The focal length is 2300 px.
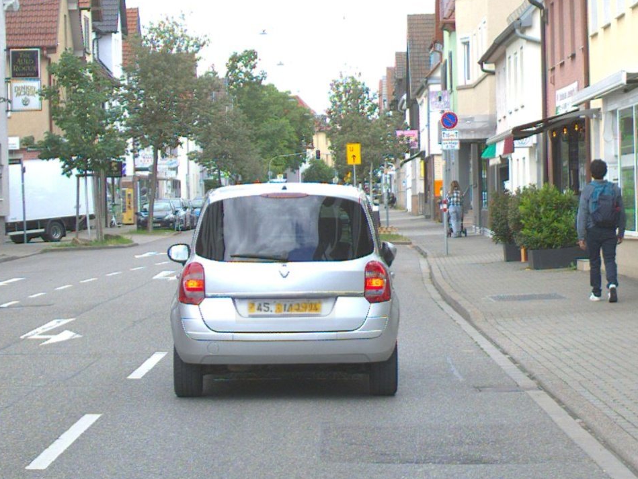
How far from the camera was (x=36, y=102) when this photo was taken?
3071 inches

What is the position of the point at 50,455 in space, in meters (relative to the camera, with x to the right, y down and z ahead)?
(-1.61, 1.28, 13.85)

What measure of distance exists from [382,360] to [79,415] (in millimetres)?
2193

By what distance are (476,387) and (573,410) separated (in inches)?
83.3

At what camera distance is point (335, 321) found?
16085mm

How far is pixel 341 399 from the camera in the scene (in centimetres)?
1736

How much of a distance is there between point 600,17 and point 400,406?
25735 mm

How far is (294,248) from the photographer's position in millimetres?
16062

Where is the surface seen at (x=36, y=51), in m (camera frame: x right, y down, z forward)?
(-9.56, -6.31, 77.98)

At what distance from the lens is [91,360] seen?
848 inches

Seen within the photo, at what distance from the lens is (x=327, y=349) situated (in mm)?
15942

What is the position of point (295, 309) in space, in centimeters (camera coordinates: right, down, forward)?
(-16, 49, 1598)

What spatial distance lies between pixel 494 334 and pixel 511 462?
11.6 metres

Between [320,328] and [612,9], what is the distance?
77.7ft

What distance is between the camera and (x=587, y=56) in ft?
144

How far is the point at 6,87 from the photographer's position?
73335 millimetres

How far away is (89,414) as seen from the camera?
646 inches
